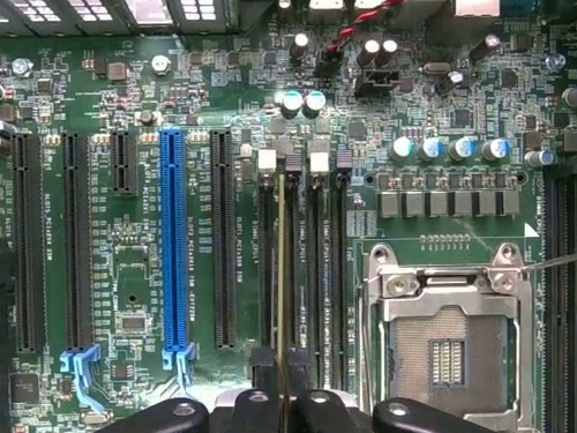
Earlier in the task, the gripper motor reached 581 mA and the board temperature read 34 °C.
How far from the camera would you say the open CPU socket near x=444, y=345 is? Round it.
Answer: ~8 inches
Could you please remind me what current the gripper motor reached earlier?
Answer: 581 mA
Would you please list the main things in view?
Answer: Circuit board, expansion slots, memory slots, CPU socket, capacitors, black gripper
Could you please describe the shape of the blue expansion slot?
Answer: It is a long, narrow, straight bar.
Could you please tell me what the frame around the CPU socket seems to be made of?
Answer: The frame seems to be made of silvery metal.
